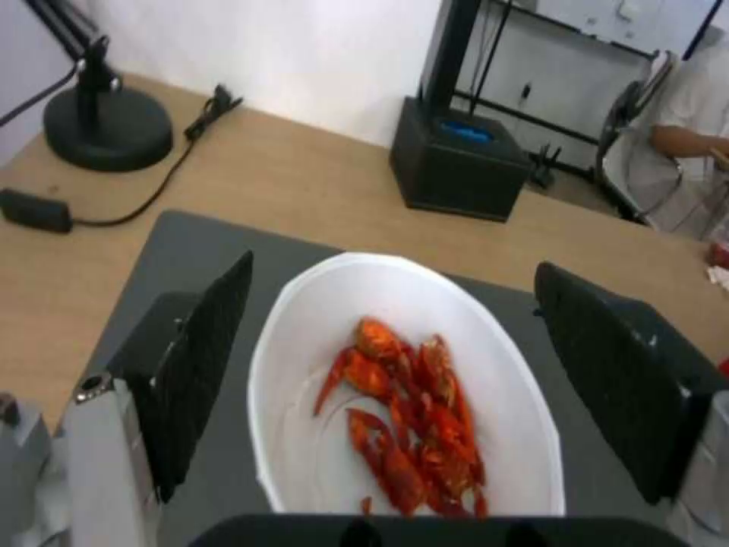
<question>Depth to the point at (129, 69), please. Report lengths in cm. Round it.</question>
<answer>63 cm</answer>
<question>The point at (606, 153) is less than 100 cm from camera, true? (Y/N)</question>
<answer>N</answer>
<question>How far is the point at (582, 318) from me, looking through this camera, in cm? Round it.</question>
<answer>10 cm</answer>
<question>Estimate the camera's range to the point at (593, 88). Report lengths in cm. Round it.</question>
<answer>303 cm</answer>
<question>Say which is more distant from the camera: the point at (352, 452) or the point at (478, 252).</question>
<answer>the point at (478, 252)</answer>
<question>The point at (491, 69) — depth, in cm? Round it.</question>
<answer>290 cm</answer>
